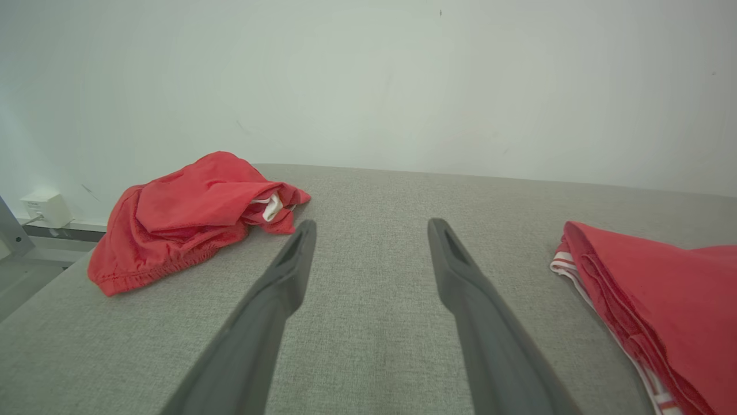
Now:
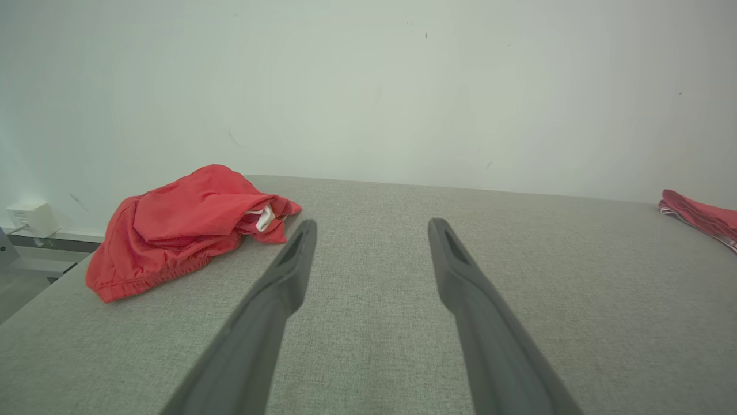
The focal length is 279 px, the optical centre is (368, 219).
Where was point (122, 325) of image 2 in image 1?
[125, 320]
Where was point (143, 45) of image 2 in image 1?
[146, 29]
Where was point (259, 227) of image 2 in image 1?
[266, 217]
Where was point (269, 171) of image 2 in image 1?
[277, 159]
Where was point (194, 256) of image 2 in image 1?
[199, 247]
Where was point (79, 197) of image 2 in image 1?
[89, 187]
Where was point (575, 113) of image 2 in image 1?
[600, 95]
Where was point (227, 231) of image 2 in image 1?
[232, 222]
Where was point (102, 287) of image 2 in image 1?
[104, 280]
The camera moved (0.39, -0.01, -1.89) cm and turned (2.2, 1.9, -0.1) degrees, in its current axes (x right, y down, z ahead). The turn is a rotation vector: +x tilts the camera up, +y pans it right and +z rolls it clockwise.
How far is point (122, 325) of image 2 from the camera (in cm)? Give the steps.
Match in image 1: (125, 320)
Lens distortion: too large to triangulate
Depth ≈ 22.0 cm
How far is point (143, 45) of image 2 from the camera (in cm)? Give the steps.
Match in image 1: (146, 29)
Lens distortion: too large to triangulate
Depth ≈ 54.2 cm
